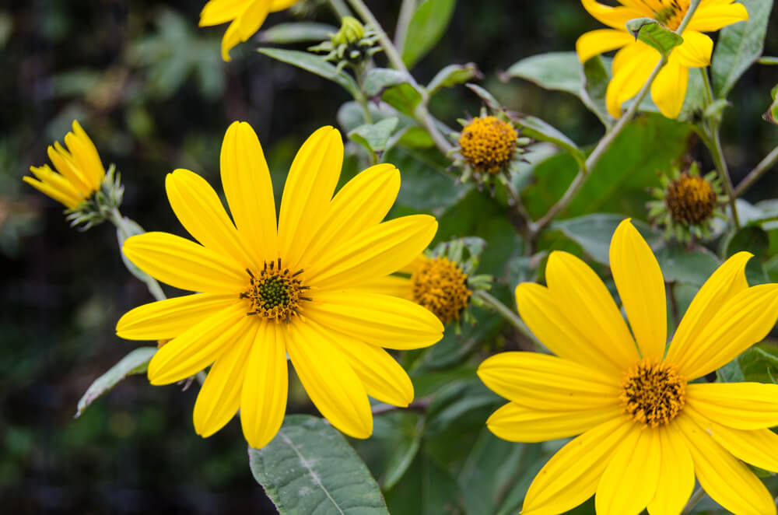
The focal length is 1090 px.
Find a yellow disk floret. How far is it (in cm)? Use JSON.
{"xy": [441, 289], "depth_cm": 25.6}
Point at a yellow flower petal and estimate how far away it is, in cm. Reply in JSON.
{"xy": [308, 191], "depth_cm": 24.2}
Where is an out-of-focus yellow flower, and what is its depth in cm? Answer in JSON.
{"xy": [70, 170], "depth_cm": 26.4}
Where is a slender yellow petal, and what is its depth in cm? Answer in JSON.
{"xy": [548, 381], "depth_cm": 23.6}
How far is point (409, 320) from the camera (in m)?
0.235
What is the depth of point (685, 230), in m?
0.267
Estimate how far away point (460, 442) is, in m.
0.318
